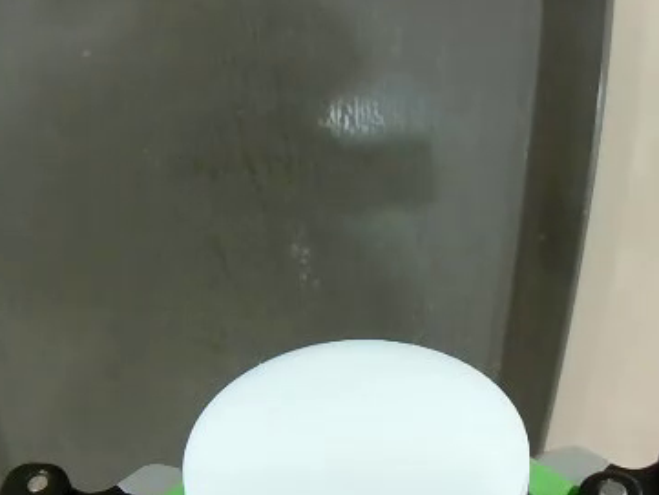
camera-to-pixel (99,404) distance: 29 centimeters
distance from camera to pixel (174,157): 25 centimeters
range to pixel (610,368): 32 centimeters
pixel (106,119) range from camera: 24 centimeters
